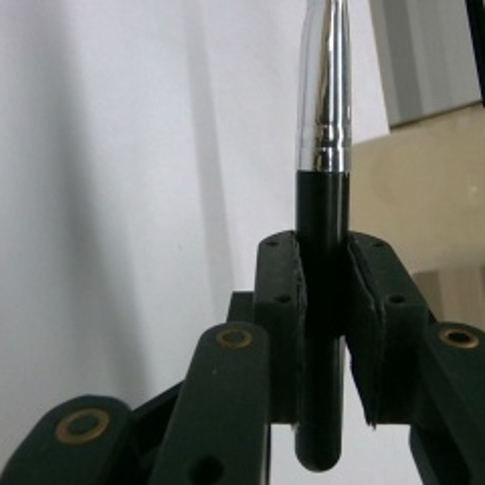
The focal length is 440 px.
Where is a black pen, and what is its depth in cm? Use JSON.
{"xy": [324, 83], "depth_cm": 8.7}
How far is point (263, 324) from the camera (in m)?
0.073
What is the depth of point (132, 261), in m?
0.131
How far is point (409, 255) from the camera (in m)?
0.240
